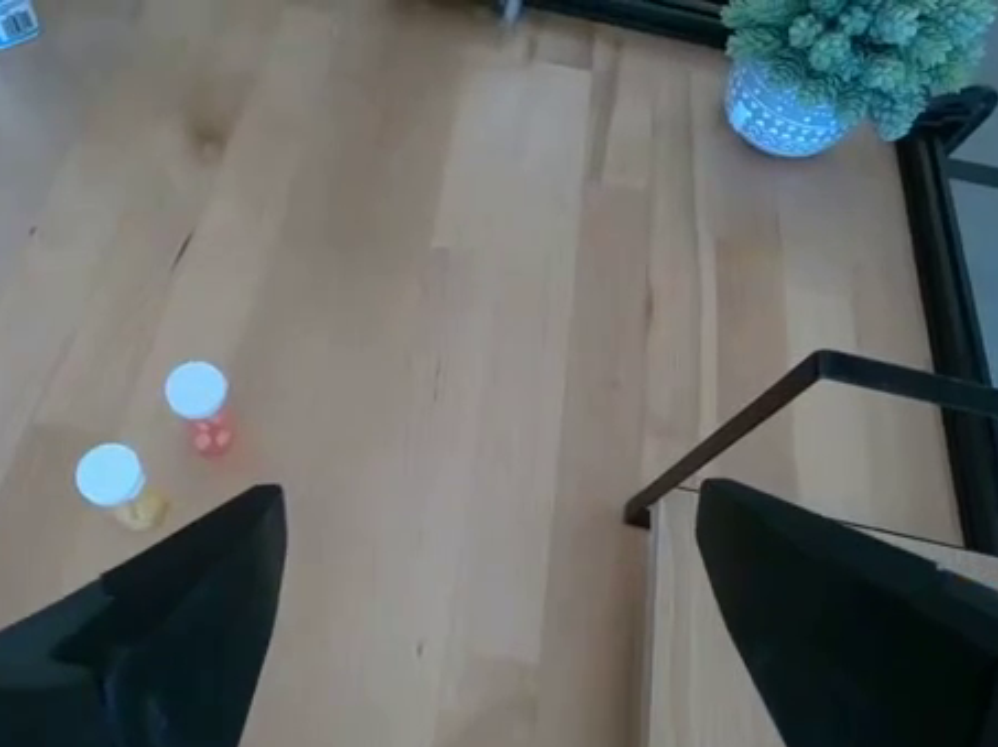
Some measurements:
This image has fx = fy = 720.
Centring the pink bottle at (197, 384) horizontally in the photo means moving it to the right.
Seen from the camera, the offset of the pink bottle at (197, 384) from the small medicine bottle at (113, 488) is 2.8 cm right, 4.4 cm up and 2.6 cm forward.
